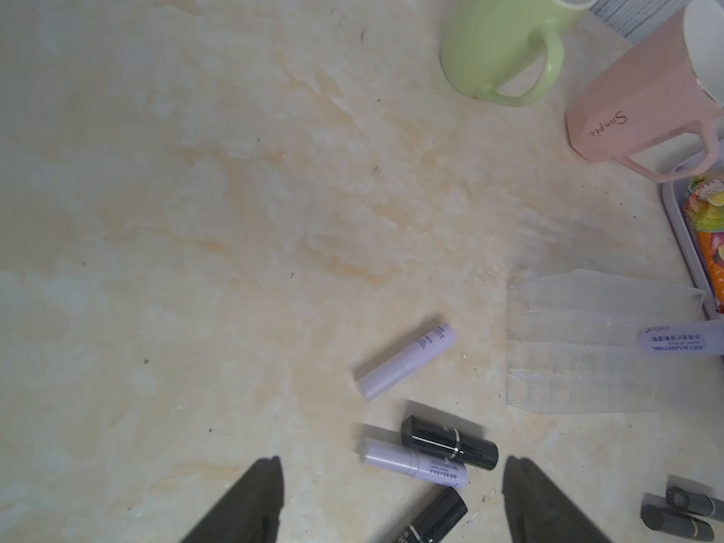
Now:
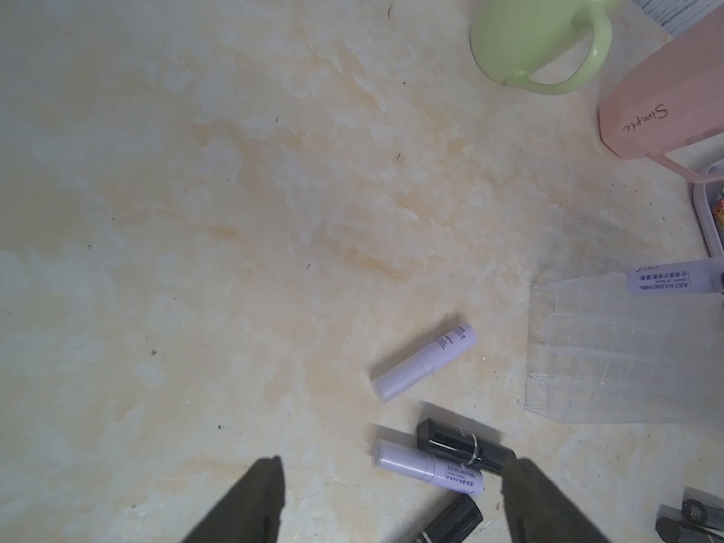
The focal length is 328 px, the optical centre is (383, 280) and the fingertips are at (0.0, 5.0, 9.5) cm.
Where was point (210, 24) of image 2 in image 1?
[194, 54]
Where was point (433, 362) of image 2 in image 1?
[414, 361]
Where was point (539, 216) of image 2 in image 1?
[513, 219]
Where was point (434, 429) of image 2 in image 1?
[417, 425]
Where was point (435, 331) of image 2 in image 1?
[416, 332]
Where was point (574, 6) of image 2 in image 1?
[530, 26]
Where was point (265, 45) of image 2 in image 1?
[246, 71]
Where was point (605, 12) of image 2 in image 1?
[556, 31]
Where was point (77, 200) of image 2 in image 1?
[70, 221]
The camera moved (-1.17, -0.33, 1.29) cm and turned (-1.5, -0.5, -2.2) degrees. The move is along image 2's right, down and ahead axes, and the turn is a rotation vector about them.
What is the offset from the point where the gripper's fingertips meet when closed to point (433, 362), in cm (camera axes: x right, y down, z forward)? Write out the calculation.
In image 1: (414, 361)
Lens distortion: small
Without the rotation = (414, 361) rotated by (1.5, 0.5, 2.2) degrees = (414, 353)
Disparity in x = 414 - 433 = -19 px
Pixels from centre = 414 - 383 = 31 px
Depth = (focal length * move right - pixels from centre * move ahead) / disparity = (328 * (-1.17) - 31 * 1.29) / (-19) = (-383.76 - 39.99) / (-19) = -423.75 / (-19) = 22.3 cm
Right of the camera ≈ 3.4 cm
Down from the camera ≈ 5.1 cm
Offset = (right, down, depth) - fingertips = (3.4, 5.1, 22.3) - (0.0, 5.0, 9.5) = (3.4, 0.1, 12.8) cm
If I closed now, would that point be between the fingertips? no
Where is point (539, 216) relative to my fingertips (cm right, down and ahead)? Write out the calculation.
In image 1: (513, 219)
Lens distortion: small
Without the rotation = (513, 219) rotated by (1.5, 0.5, 2.2) degrees = (519, 215)
Disparity in x = 519 - 539 = -20 px
Pixels from centre = 519 - 383 = 136 px
Depth = (focal length * move right - pixels from centre * move ahead) / disparity = (328 * (-1.17) - 136 * 1.29) / (-20) = (-383.76 - 175.44) / (-20) = -559.2 / (-20) = 28.0 cm
Right of the camera ≈ 13.3 cm
Down from the camera ≈ -5.2 cm
Offset = (right, down, depth) - fingertips = (13.3, -5.2, 28.0) - (0.0, 5.0, 9.5) = (13.3, -10.2, 18.5) cm
If I closed now, would that point be between the fingertips? no
